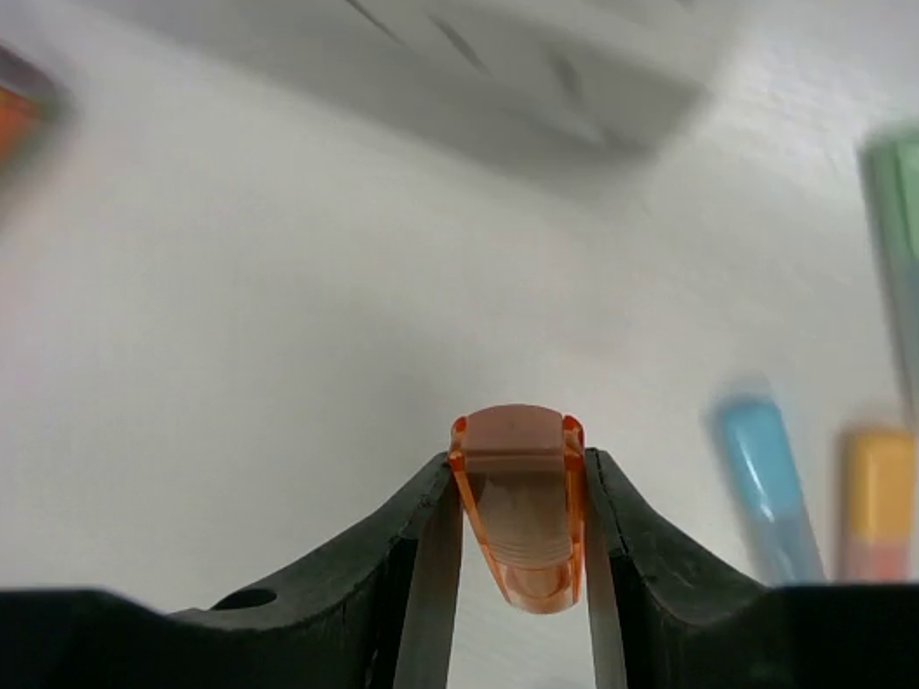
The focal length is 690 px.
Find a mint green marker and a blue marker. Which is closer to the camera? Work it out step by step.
Mint green marker: at (911, 174), depth: about 24.1 cm
Blue marker: at (759, 456), depth: about 26.7 cm
Comparison: 24.1 < 26.7
Closer: mint green marker
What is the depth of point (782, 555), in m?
0.277
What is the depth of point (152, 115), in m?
0.267
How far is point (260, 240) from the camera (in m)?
0.276
